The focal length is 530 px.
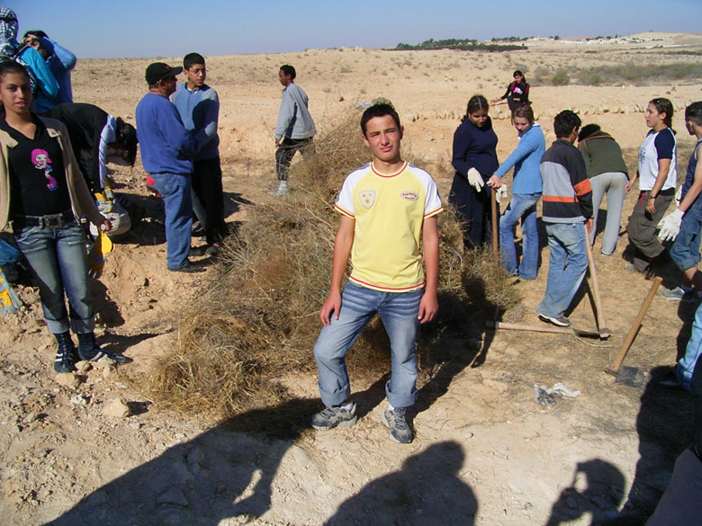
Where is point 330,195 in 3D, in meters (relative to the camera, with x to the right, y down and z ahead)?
(-0.18, -0.60, 4.69)

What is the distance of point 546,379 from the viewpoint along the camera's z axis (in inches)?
146

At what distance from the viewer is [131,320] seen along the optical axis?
443 cm

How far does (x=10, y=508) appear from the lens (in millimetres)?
2312

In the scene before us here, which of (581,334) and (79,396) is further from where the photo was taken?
(581,334)

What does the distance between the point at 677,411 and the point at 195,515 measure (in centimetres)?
293

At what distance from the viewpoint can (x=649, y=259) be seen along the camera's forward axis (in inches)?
219

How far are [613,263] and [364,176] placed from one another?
14.2ft

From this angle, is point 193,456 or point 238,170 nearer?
point 193,456

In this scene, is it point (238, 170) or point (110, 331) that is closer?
point (110, 331)

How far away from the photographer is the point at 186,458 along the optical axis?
2715mm

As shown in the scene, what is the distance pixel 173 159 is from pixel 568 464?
3772mm

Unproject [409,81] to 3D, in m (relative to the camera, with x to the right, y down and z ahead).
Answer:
(2.74, -8.58, 24.80)

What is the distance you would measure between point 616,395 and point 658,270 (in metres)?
2.65

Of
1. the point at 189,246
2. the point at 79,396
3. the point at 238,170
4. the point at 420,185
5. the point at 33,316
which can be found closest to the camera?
the point at 420,185

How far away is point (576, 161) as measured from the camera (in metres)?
4.07

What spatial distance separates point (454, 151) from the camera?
4926 millimetres

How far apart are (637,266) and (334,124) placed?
11.6 feet

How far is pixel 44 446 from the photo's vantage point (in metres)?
2.68

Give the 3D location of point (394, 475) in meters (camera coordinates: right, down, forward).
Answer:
(0.23, 1.12, 2.77)

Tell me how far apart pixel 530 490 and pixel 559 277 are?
7.03 ft

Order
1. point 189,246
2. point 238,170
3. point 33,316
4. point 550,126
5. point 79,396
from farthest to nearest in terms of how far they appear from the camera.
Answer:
point 550,126 → point 238,170 → point 189,246 → point 33,316 → point 79,396

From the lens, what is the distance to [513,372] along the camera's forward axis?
150 inches
